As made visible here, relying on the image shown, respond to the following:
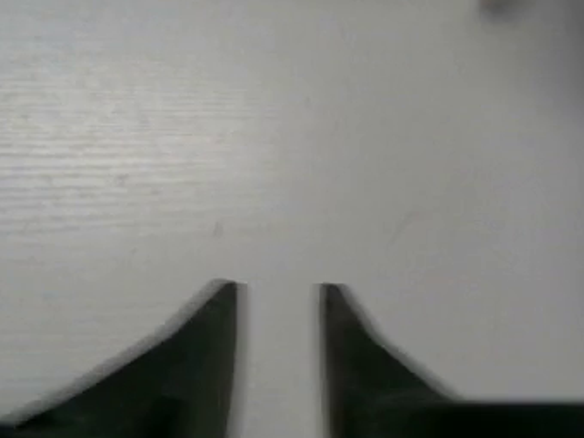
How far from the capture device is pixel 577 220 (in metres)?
0.379

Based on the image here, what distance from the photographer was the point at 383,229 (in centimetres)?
34.1

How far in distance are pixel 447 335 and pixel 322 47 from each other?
16.0 centimetres

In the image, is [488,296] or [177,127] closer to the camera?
[177,127]

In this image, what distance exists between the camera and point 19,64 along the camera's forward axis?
0.962 ft

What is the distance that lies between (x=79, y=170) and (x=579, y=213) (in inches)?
10.64

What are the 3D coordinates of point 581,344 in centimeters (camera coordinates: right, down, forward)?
(16.2, 7.0, 37.2)

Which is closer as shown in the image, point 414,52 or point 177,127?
point 177,127

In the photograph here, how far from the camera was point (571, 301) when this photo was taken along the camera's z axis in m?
0.373

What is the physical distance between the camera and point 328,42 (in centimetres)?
34.0

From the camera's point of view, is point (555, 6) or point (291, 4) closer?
point (291, 4)

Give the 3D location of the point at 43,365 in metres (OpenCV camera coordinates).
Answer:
(-0.105, 0.062, 0.285)

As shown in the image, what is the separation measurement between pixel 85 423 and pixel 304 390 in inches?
9.99

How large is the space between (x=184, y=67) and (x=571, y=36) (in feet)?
0.749

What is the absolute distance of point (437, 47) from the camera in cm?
36.0

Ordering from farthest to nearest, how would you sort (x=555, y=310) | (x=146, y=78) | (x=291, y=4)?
(x=555, y=310), (x=291, y=4), (x=146, y=78)

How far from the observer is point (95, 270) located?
0.295m

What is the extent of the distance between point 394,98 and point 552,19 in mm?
117

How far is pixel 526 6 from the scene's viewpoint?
38.1 cm

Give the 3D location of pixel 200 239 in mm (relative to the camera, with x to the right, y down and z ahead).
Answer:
(-42, 9, 311)

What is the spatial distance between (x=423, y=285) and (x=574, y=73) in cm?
16.0

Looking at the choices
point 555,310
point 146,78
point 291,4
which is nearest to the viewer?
point 146,78

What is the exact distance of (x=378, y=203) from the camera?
341 millimetres
